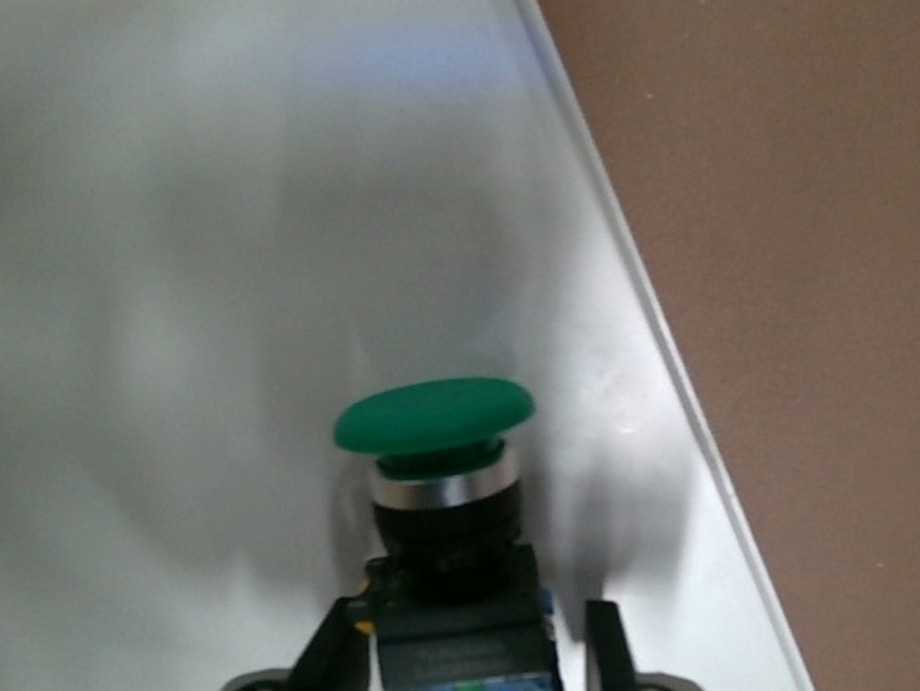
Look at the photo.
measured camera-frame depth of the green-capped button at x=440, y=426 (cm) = 13.3
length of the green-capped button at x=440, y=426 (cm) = 3.6
